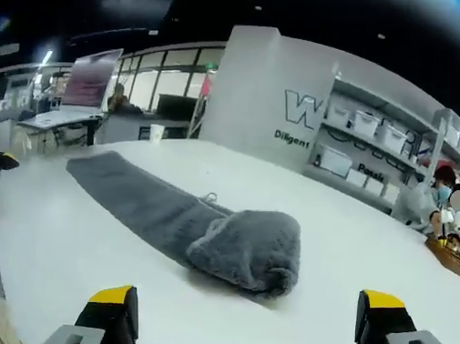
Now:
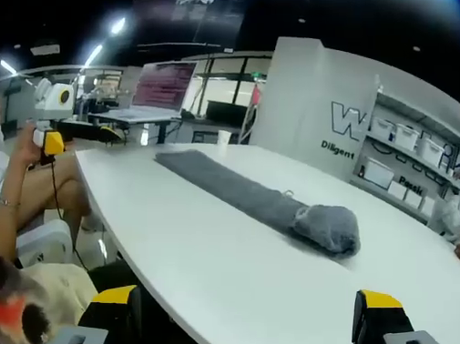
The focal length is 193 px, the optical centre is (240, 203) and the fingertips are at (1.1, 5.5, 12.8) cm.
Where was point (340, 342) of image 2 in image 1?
out of view
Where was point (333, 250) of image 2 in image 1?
[253, 289]
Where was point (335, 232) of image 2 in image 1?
[258, 258]
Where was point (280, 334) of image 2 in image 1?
out of view
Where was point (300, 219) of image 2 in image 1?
[199, 244]
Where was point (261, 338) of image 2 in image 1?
out of view
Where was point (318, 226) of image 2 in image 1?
[225, 253]
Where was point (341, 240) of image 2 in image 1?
[266, 272]
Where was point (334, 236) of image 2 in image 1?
[256, 265]
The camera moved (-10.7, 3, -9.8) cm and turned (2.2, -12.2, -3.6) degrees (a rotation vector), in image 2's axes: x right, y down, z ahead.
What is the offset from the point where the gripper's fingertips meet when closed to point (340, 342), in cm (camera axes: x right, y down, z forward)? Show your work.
Same point in image 1: out of view, so can't triangulate
Depth by eye ≈ 15.0 cm
Right of the camera ≈ 11.0 cm
Down from the camera ≈ 15.3 cm
Offset = (right, down, depth) - fingertips = (11.0, 15.3, 15.0) - (1.1, 5.5, 12.8) = (9.9, 9.8, 2.2) cm
Is that point where the fingertips would close? no
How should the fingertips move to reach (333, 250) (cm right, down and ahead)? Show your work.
Same point in image 1: (253, 289)
Lens distortion: noticeable, but triangulation still works here
With the camera's turn undone = (253, 289) rotated by (-2.2, 12.2, 3.6) degrees = (290, 303)
Shift in y = 303 - 250 = 53 px
Pixels from centre = 303 - 203 = 100 px
Depth = (focal length * move down - pixels from centre * move ahead) / shift = (193 * 3 - 100 * (-9.8)) / 53 = (579 - (-980)) / 53 = 1559 / 53 = 29.4 cm
Right of the camera ≈ 15.8 cm
Down from the camera ≈ 8.0 cm
Offset = (right, down, depth) - fingertips = (15.8, 8.0, 29.4) - (1.1, 5.5, 12.8) = (14.7, 2.5, 16.6) cm
Is that point where the fingertips would close? no
